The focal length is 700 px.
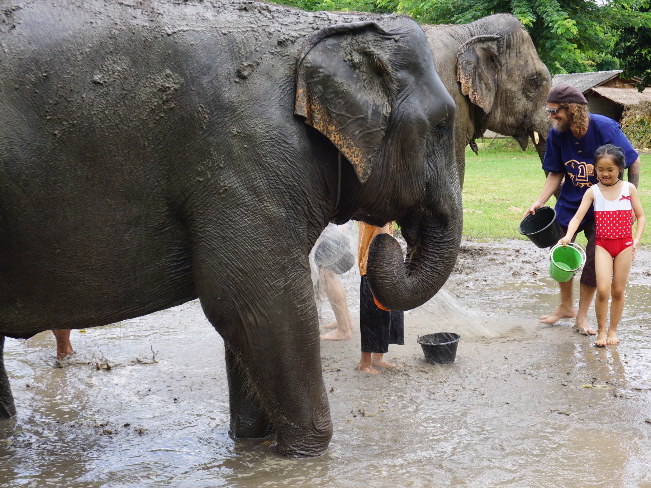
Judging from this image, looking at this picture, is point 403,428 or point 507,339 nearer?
point 403,428

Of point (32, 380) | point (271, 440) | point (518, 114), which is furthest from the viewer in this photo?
point (518, 114)

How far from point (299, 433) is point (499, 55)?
439 cm

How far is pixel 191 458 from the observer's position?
11.5 ft

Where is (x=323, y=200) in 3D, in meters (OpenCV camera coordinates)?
(-0.01, -0.20, 3.20)

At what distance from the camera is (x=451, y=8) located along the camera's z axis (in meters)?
24.7

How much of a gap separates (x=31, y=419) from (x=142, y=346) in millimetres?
1399

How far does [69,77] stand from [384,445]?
2292 mm

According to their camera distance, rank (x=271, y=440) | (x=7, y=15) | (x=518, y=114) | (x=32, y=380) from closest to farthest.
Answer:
(x=7, y=15) → (x=271, y=440) → (x=32, y=380) → (x=518, y=114)

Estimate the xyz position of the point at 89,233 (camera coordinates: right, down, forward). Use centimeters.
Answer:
(-97, -4, 288)

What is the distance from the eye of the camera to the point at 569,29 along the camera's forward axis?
22031 millimetres

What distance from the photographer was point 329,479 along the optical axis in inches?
125

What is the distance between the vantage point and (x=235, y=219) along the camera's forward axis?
2939 millimetres

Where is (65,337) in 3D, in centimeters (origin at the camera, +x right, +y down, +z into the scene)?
(-188, 68, 509)

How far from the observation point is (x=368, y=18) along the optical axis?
10.8 feet

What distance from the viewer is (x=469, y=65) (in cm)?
608

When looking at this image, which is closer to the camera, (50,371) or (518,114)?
(50,371)

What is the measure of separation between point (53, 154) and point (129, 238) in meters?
0.46

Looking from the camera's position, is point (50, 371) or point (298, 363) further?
point (50, 371)

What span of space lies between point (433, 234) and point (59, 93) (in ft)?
6.02

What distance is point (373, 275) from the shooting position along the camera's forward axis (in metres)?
3.39

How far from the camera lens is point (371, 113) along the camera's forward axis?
10.1 feet

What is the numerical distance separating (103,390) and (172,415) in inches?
27.5
